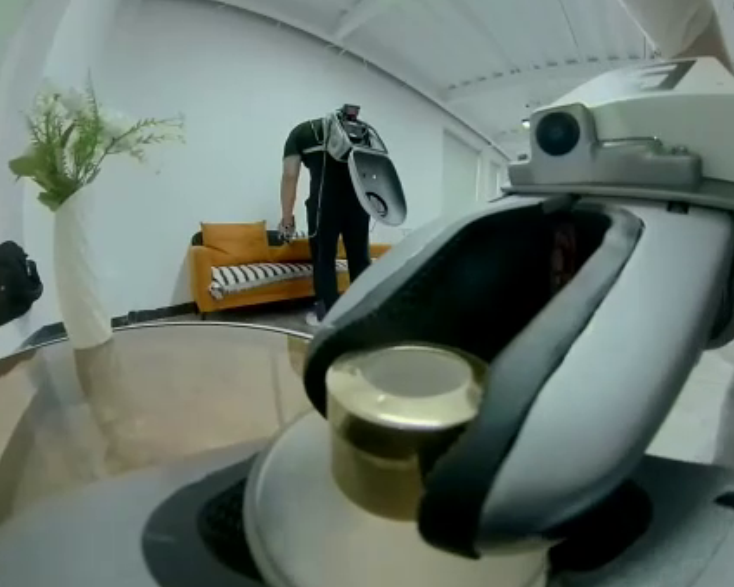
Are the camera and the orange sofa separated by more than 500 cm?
No.
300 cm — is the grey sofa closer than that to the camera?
Not in this picture.
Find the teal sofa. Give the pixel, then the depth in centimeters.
No teal sofa in view.
